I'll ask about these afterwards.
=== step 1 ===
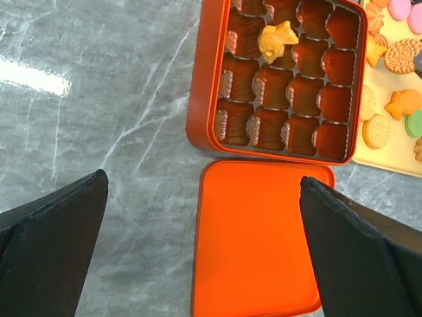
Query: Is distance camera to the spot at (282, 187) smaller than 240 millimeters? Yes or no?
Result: No.
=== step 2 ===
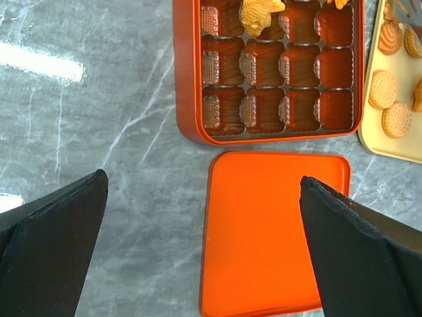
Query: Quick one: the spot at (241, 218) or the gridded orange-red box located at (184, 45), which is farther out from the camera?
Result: The spot at (241, 218).
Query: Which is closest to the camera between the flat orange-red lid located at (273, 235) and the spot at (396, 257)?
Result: The spot at (396, 257).
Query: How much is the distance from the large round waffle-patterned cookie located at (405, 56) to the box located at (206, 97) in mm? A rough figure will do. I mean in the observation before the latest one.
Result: Approximately 338 millimeters.
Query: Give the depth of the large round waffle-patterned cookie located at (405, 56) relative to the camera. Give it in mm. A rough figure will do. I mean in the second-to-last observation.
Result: Approximately 472 millimeters.
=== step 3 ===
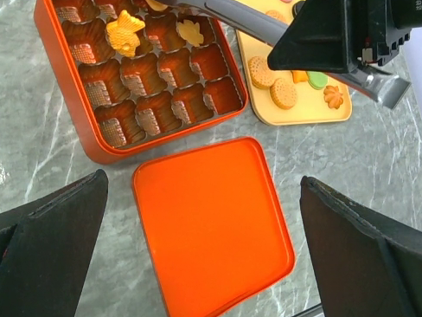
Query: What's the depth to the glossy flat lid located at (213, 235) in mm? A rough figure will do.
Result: Approximately 402 millimeters.
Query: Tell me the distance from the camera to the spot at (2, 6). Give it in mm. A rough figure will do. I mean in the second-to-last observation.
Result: Approximately 261 millimeters.
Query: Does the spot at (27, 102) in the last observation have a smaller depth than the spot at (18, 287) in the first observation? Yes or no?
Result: No.
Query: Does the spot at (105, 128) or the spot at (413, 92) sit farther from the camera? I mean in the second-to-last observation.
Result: The spot at (413, 92).
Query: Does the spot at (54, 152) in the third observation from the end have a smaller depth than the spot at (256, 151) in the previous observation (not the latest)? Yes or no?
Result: Yes.
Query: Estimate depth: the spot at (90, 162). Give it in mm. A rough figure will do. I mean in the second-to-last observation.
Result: Approximately 301 millimeters.
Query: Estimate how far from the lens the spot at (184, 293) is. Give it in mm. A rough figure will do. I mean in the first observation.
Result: Approximately 363 millimeters.
